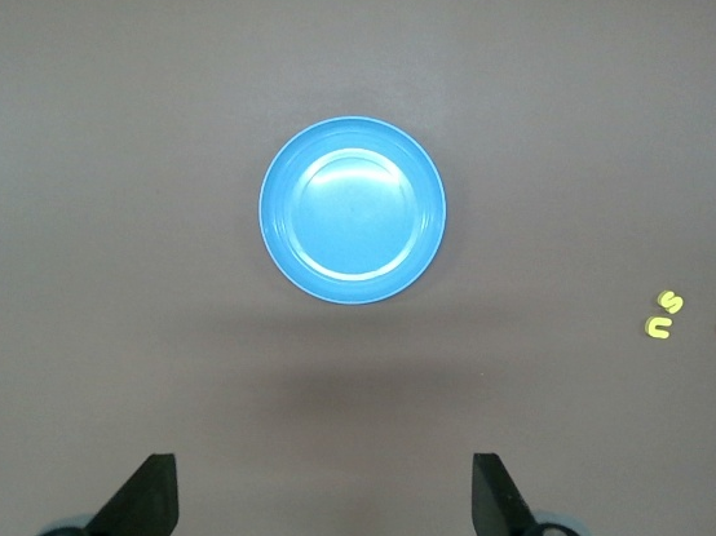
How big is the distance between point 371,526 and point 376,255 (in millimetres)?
334

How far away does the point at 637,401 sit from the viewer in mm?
574

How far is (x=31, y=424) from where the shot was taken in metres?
0.596

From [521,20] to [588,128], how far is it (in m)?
0.134

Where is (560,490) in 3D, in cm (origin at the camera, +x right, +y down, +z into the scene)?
(24.2, 26.6, 59.1)

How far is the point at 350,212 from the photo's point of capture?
1.794 feet

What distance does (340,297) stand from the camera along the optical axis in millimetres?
544

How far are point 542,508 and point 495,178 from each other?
396 mm

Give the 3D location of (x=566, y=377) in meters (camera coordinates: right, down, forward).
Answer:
(0.240, 0.127, 0.572)

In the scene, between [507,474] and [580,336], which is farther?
[580,336]

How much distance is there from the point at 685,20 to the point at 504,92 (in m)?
0.197

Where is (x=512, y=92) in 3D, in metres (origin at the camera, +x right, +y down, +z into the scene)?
(0.164, -0.186, 0.531)

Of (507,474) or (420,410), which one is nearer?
(507,474)

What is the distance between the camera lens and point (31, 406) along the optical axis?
0.593 m

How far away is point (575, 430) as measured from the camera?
0.580m

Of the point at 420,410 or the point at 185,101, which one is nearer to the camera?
the point at 185,101

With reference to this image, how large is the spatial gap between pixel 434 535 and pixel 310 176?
45.4 centimetres

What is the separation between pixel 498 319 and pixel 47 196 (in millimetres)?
525

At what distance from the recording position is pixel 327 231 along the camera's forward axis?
0.550 meters

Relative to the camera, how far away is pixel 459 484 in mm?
594

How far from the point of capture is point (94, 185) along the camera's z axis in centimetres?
55.5
